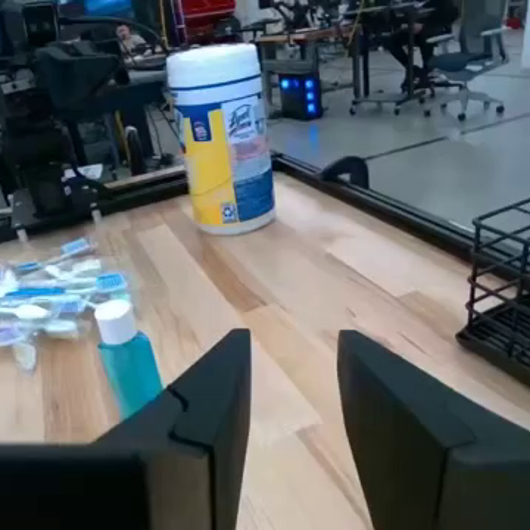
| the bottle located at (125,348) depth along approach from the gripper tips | 6.6 in. |
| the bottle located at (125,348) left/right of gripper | Left. |
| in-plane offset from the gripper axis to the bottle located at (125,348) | 3.5 in to the left, 3.9 in down. |
